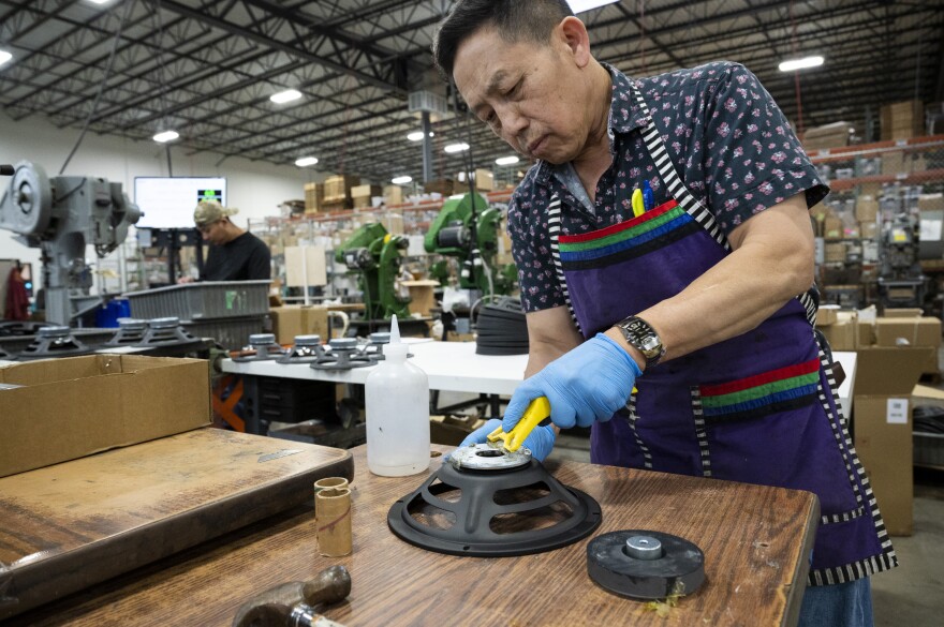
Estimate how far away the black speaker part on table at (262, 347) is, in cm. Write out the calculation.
Edges: (231, 354), (285, 350)
Real size ~ 22.7 cm
Apparent size = sqrt((285 - 231)**2 + (354 - 350)**2) = 54 px
Focal length ~ 610 px
Depth = focal length * real size / apparent size = 610 * 22.7 / 54 = 256.4 cm
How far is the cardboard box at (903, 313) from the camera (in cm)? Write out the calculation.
Edges: (883, 312), (923, 312)
Real size ~ 36.6 cm
Apparent size = 923 - 883 = 40 px
Depth = focal length * real size / apparent size = 610 * 36.6 / 40 = 558.1 cm
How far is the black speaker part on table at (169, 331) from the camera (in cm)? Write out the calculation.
Edges: (140, 344), (198, 339)
Real size ~ 20.4 cm
Apparent size = sqrt((198 - 140)**2 + (344 - 339)**2) = 58 px
Depth = focal length * real size / apparent size = 610 * 20.4 / 58 = 214.6 cm
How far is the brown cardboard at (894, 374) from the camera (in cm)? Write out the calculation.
Edges: (856, 357), (935, 357)
Real size ~ 33.9 cm
Apparent size = 935 - 856 = 79 px
Depth = focal length * real size / apparent size = 610 * 33.9 / 79 = 261.8 cm
